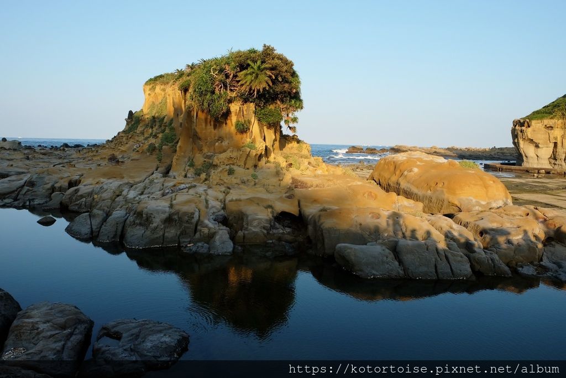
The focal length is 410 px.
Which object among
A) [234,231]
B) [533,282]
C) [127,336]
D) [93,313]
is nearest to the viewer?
[127,336]

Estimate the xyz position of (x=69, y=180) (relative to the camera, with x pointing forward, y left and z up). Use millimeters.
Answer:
(38219, 19918, 827)

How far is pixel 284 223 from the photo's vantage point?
26.5 meters

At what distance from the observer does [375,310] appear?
16578mm

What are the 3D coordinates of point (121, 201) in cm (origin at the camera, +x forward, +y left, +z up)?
(2872, 1136, -89)

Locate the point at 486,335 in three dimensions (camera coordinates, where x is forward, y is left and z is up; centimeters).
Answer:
(1470, -730, -526)

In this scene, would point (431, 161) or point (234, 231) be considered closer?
point (234, 231)

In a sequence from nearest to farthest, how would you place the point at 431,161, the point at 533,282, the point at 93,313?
the point at 93,313 < the point at 533,282 < the point at 431,161

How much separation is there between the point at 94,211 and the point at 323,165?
19230 millimetres

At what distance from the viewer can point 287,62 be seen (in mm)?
36500

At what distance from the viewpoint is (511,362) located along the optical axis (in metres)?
12.9

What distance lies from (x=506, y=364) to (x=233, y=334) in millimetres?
8788

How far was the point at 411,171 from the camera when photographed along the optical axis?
33.5m

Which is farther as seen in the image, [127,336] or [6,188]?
[6,188]

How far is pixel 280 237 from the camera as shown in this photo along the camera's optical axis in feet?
83.7

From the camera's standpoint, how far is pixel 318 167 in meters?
36.4

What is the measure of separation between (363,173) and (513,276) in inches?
1484

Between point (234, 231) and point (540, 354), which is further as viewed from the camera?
point (234, 231)

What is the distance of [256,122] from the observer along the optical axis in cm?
3584

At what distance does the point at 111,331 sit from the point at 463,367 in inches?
435

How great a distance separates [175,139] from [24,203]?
1483cm

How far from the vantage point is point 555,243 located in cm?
2361

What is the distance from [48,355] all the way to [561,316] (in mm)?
18320
